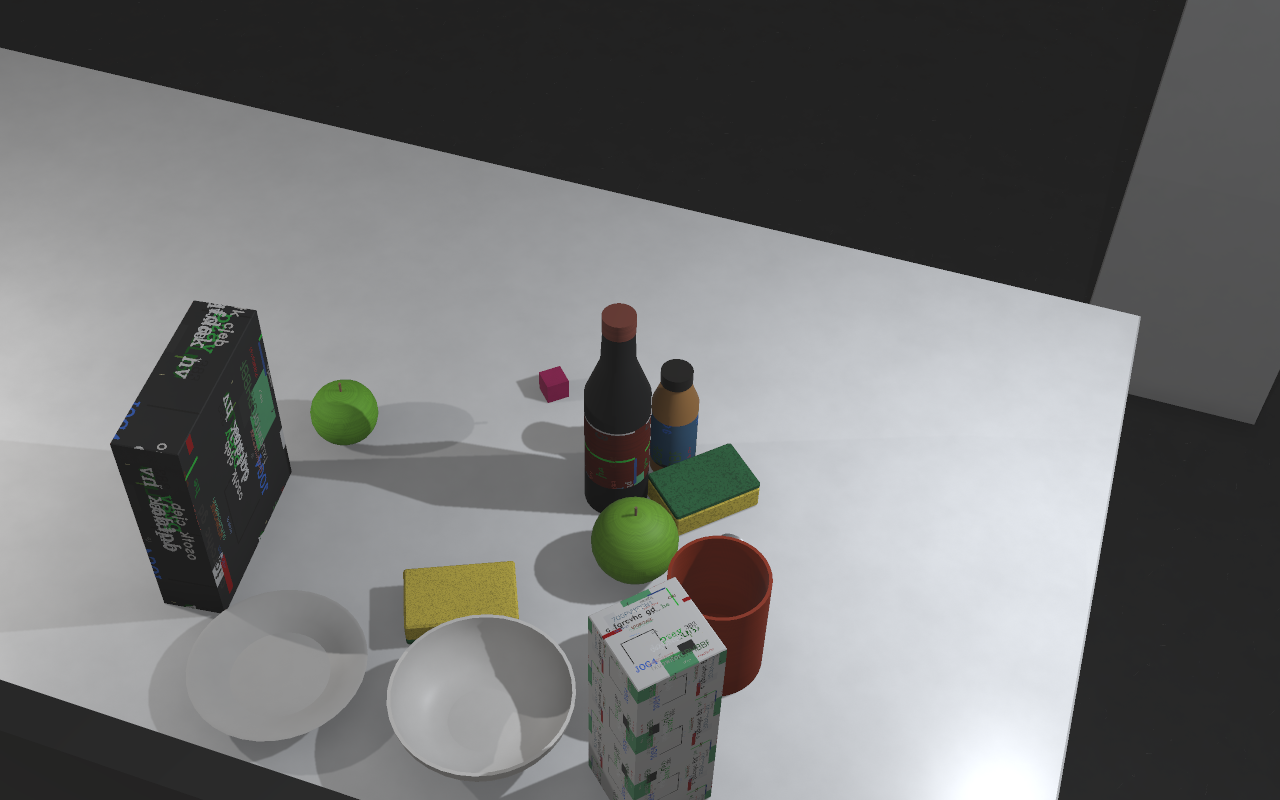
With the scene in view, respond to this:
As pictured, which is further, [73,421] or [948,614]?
[73,421]

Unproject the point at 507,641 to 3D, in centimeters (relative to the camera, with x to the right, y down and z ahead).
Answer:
(-11.3, 20.6, 131.6)

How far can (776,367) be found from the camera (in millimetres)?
1583

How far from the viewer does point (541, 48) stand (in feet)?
11.85

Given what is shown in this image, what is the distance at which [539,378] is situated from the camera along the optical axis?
1.54 meters

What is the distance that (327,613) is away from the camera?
1342mm

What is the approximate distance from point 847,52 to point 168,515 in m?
2.68

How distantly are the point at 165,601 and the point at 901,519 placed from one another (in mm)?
673

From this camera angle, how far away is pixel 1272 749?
2370mm

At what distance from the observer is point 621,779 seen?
1.19 meters

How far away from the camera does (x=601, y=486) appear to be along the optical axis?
1.42 m

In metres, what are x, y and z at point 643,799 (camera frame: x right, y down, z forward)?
(0.003, 0.307, 1.186)

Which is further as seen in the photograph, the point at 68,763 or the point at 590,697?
the point at 590,697

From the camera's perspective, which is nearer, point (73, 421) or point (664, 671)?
point (664, 671)

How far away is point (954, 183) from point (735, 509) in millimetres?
2028

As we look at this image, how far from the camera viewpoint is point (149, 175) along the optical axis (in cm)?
177.3

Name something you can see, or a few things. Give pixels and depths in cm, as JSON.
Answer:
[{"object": "plate", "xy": [276, 665], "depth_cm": 131.9}, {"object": "box", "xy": [204, 456], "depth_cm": 125.6}]

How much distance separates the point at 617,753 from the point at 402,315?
0.62 meters
